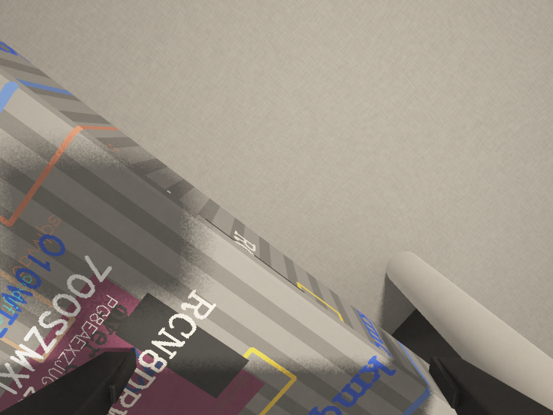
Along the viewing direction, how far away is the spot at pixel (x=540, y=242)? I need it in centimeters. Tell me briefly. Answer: The spot at pixel (x=540, y=242) appears at a camera distance of 87.1 centimetres.
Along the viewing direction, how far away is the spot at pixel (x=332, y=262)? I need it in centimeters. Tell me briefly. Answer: The spot at pixel (x=332, y=262) appears at a camera distance of 85.2 centimetres.
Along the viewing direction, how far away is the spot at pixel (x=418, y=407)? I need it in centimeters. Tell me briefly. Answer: The spot at pixel (x=418, y=407) appears at a camera distance of 12.0 centimetres.
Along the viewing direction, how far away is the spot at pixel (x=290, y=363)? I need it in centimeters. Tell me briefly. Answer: The spot at pixel (x=290, y=363) appears at a camera distance of 11.4 centimetres.
